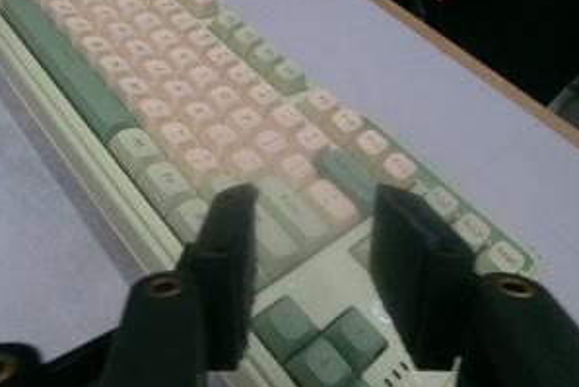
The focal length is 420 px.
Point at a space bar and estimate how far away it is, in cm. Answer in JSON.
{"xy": [98, 105], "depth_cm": 19.2}
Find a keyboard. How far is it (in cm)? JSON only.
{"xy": [177, 107], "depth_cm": 20.8}
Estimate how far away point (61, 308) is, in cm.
15.6
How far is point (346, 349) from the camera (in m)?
0.149
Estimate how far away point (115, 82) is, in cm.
20.8
